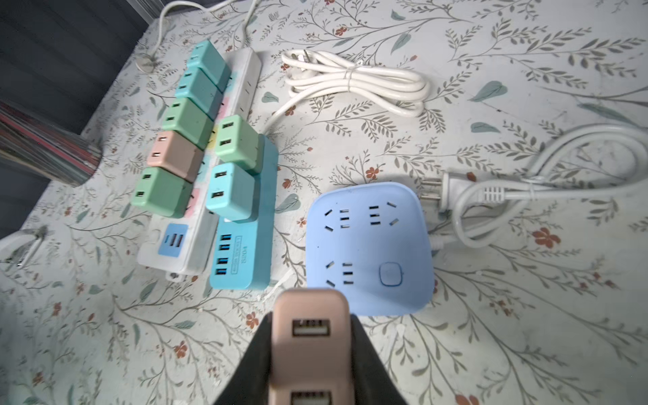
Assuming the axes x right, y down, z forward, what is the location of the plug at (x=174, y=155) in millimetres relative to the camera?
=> (-150, -42, 249)
